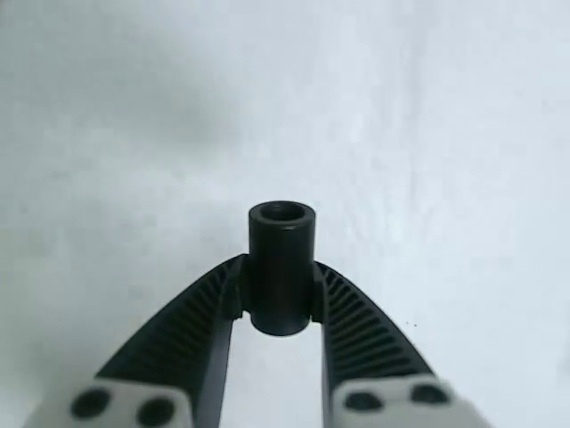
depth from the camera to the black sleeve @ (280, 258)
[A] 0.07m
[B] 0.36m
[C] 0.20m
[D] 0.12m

D

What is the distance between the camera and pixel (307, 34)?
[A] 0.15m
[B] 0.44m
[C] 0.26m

A

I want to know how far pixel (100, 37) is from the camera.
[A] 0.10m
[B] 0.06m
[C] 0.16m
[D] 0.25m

C

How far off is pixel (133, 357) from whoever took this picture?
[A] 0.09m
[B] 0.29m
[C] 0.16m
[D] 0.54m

A

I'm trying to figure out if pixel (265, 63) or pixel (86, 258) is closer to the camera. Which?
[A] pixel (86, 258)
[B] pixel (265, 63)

B

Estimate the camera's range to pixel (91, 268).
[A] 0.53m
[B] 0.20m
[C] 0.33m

B

